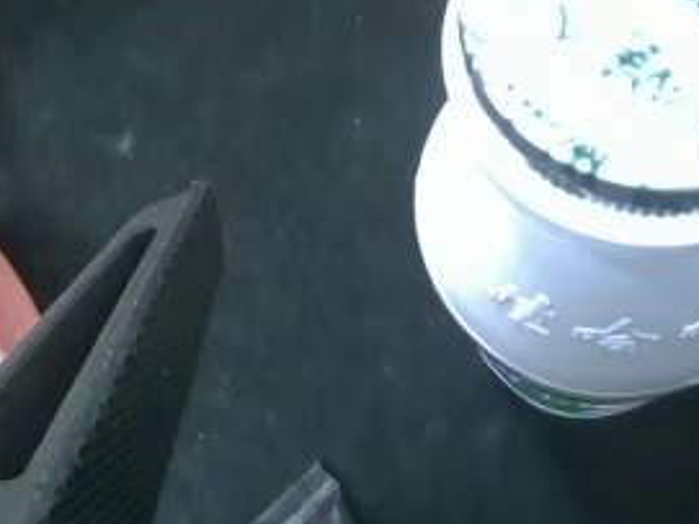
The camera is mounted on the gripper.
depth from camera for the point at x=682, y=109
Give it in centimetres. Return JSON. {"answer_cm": 6.4}
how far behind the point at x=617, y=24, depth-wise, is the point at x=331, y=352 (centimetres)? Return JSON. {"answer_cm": 13.5}
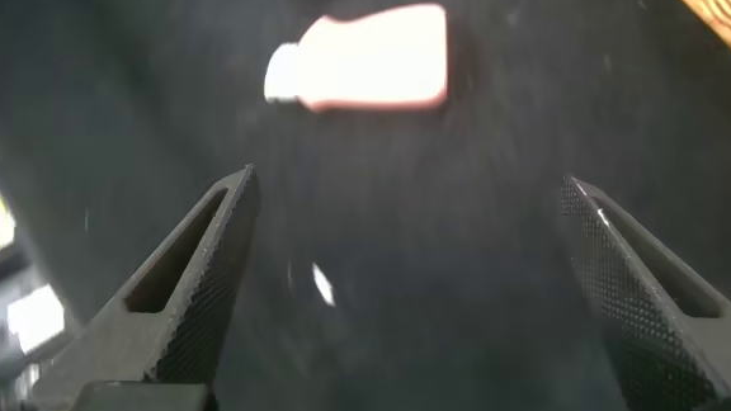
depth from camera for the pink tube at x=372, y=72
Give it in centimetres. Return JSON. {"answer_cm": 24.8}
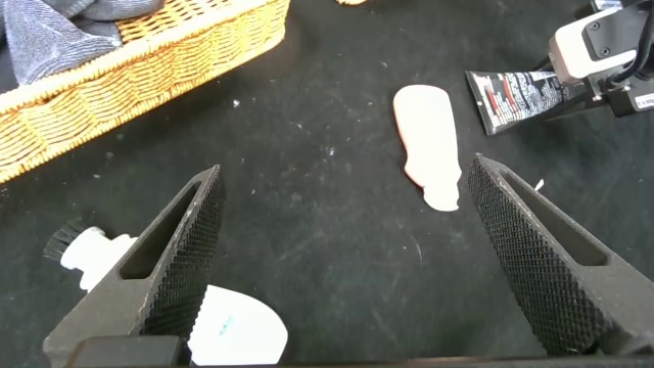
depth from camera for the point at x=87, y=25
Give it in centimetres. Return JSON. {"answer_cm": 23.0}
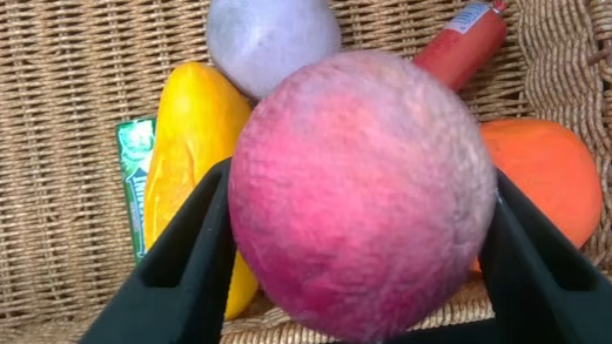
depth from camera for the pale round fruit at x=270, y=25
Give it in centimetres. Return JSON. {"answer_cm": 17.2}
